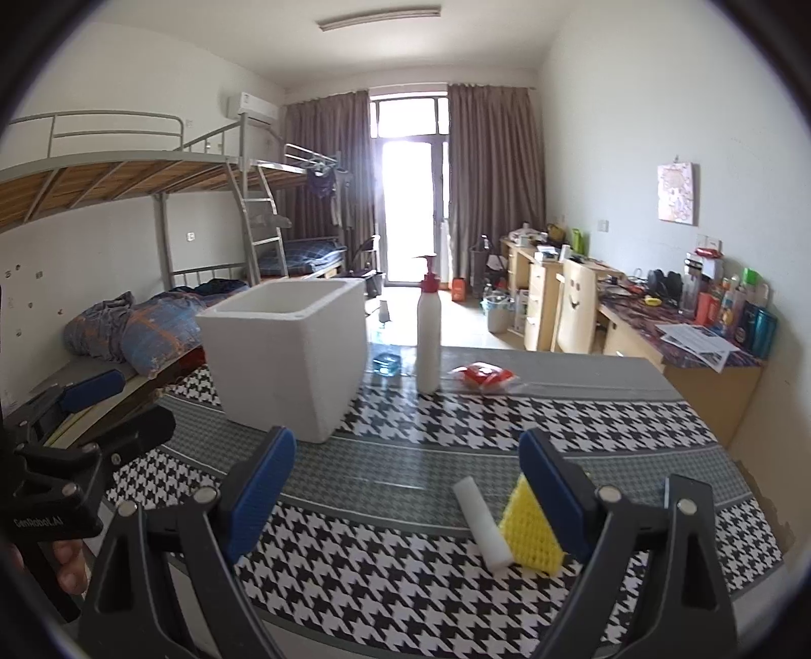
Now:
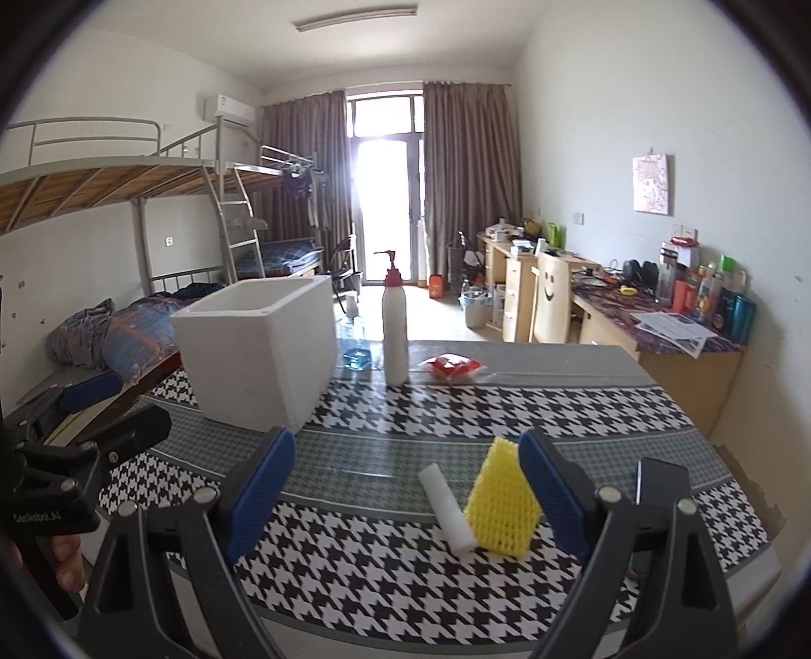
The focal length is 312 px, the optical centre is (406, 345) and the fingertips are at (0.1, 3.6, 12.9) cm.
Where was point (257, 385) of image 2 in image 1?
[287, 390]
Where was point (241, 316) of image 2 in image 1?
[274, 319]
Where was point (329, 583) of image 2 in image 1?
[361, 598]
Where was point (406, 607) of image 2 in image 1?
[439, 623]
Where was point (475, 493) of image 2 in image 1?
[511, 508]
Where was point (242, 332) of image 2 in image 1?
[274, 335]
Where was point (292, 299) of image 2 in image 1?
[326, 303]
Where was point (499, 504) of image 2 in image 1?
[534, 519]
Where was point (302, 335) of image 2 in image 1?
[335, 339]
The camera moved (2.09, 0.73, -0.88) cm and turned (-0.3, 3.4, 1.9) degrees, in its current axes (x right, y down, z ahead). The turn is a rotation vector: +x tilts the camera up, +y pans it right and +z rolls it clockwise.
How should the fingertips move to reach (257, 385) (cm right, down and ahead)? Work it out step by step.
In image 1: (287, 390)
Lens distortion: too large to triangulate
Estimated depth: about 31.7 cm
Right of the camera: about -16.5 cm
Down from the camera: about 4.4 cm
Offset = (right, down, depth) - fingertips = (-16.5, 4.4, 31.7) - (0.1, 3.6, 12.9) = (-16.6, 0.8, 18.8) cm
Would closing now pinch that exact spot? no
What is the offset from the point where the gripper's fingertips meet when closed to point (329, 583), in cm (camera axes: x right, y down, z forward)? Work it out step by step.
In image 1: (361, 598)
Lens distortion: too large to triangulate
Estimated depth: about 18.4 cm
Right of the camera: about -5.9 cm
Down from the camera: about 18.5 cm
Offset = (right, down, depth) - fingertips = (-5.9, 18.5, 18.4) - (0.1, 3.6, 12.9) = (-6.0, 14.9, 5.5) cm
Would closing now pinch that exact spot? no
